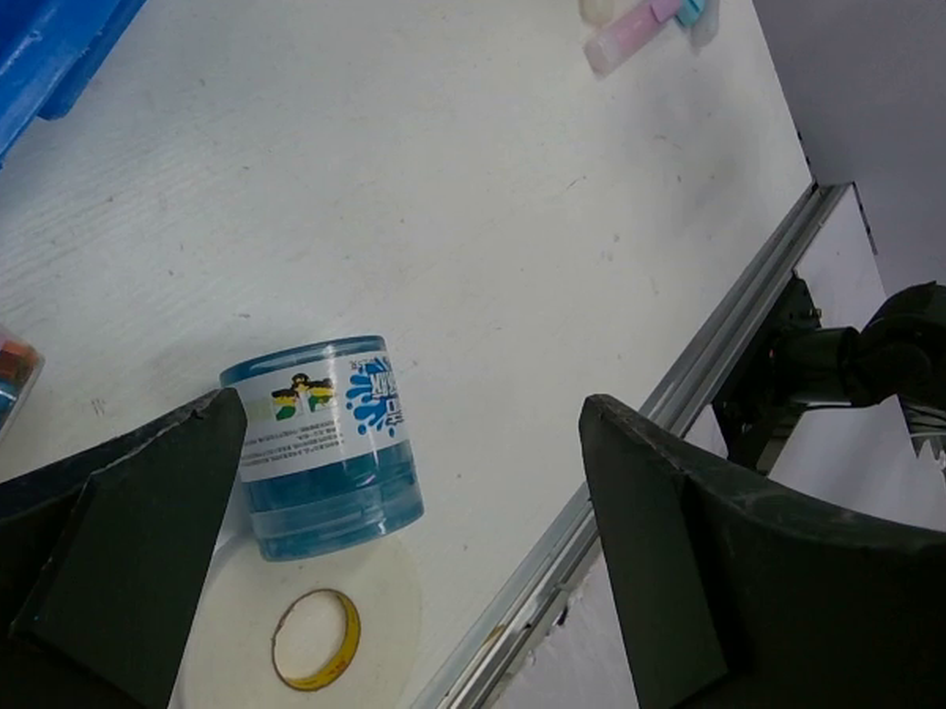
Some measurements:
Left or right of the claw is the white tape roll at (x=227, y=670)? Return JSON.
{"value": "left"}
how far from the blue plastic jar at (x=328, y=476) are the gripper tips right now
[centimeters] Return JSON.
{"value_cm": 7.4}
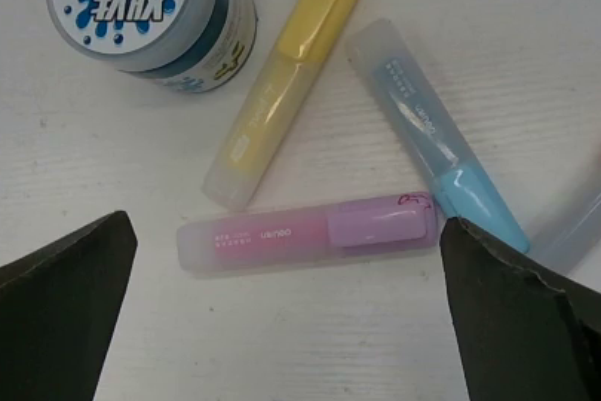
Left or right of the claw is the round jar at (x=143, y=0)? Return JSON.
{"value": "left"}
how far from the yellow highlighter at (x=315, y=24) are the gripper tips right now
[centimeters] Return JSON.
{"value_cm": 13.1}
